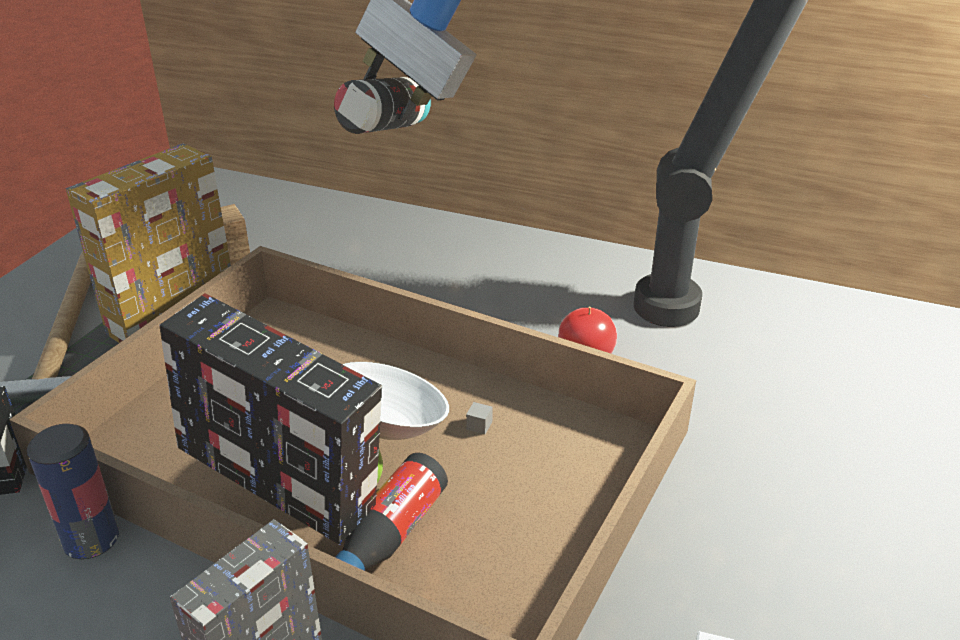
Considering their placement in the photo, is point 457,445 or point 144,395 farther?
point 144,395

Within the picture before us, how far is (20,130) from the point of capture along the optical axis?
396.3cm

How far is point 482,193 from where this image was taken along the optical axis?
1.446 meters

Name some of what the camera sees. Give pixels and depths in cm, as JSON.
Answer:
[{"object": "bottle", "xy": [395, 511], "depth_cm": 89.4}, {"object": "cube", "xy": [479, 418], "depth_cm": 104.3}]

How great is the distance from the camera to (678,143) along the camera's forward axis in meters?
1.287

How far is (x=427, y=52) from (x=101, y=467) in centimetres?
57.9

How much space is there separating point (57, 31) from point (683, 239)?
15.826 feet

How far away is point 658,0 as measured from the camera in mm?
1194

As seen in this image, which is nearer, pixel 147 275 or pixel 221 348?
pixel 221 348

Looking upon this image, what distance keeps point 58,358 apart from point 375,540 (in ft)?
1.699

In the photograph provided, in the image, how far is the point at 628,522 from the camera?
0.899m

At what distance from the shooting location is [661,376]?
102.7cm

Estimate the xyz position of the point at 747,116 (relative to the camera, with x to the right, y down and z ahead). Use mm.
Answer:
(351, -267, 1232)

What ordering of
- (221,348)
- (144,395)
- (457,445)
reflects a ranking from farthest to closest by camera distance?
(144,395) → (457,445) → (221,348)

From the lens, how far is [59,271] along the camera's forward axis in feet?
4.390

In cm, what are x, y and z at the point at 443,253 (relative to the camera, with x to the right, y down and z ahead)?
(-5.4, -9.8, 138.2)

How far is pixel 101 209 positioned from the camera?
42.20 inches

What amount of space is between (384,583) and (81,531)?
1.013 feet
